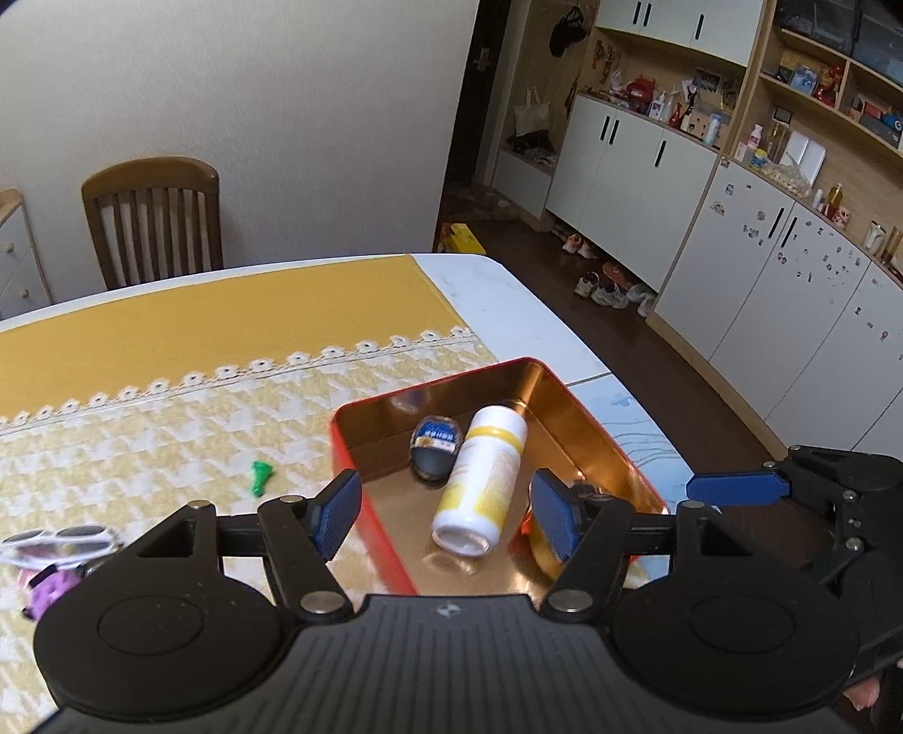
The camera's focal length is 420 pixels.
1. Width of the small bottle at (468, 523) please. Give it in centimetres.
4.3
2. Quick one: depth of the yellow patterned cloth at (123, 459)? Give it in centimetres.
27.1
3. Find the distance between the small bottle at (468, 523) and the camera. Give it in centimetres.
24.5
